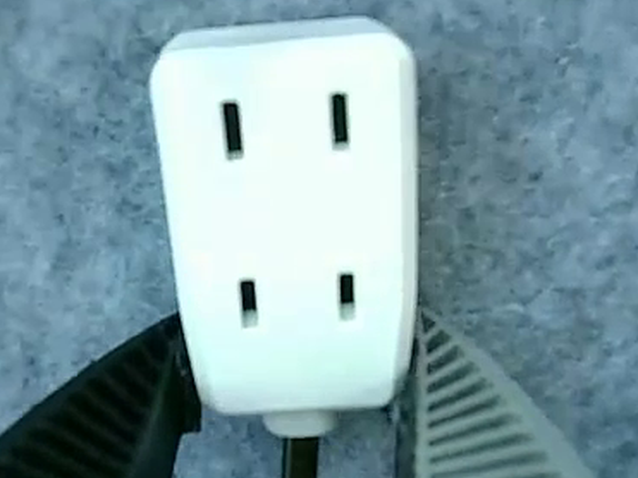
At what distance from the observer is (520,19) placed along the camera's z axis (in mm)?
121

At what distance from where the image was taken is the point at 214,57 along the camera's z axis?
9.9 cm

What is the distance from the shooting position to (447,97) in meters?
0.126

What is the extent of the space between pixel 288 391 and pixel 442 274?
0.038 m

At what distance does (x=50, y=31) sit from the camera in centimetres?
12.0

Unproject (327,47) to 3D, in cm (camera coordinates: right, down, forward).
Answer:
(0.1, -2.5, 9.9)

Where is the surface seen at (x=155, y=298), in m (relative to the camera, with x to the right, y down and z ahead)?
(-0.030, 0.011, 0.140)

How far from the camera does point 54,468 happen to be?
0.305ft

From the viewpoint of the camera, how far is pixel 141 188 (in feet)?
0.431

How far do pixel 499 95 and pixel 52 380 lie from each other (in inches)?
3.80

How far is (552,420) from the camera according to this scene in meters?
0.149

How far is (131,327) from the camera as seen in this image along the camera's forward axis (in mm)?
142

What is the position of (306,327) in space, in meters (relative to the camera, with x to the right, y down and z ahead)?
(-0.002, 0.013, 0.113)

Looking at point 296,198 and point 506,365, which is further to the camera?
point 506,365

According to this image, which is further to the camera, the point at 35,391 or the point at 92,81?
the point at 35,391

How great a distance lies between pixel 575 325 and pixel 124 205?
0.081 metres

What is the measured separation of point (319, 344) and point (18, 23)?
0.069 metres

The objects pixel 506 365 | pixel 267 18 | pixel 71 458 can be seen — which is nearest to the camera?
pixel 71 458

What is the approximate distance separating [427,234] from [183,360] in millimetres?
47

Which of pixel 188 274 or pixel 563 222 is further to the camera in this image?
pixel 563 222

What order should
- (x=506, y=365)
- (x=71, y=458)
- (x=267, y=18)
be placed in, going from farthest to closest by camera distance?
(x=506, y=365)
(x=267, y=18)
(x=71, y=458)

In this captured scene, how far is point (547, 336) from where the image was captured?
14.2 centimetres
